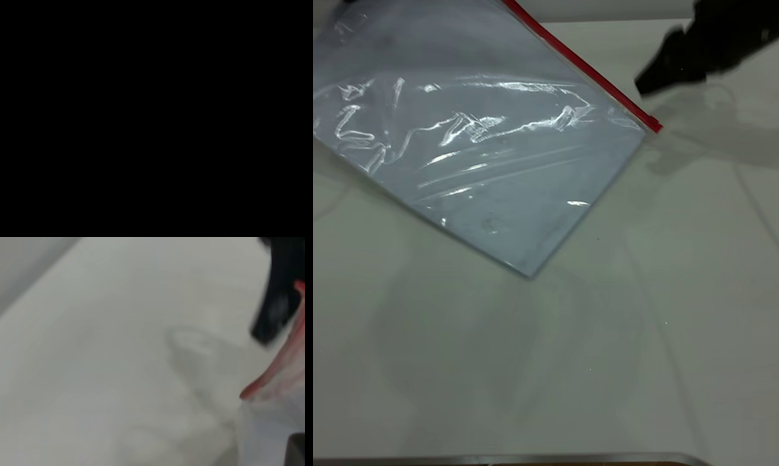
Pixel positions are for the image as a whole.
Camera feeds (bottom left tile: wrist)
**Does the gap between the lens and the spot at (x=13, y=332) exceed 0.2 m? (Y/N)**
Y

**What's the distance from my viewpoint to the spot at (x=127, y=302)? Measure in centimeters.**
50.3 cm

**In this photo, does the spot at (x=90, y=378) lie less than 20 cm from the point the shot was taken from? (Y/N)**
N

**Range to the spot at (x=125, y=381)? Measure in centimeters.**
40.7 cm

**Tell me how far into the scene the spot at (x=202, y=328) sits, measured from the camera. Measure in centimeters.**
49.3 cm

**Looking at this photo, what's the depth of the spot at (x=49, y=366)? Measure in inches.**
16.1 in

